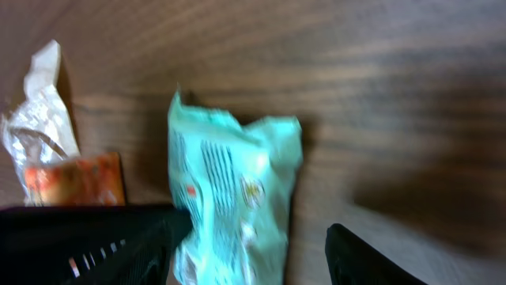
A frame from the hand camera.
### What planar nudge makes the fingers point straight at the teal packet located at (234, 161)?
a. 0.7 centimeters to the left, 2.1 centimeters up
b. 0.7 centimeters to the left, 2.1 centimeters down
a.

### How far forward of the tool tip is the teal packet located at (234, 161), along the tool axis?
1.8 centimeters

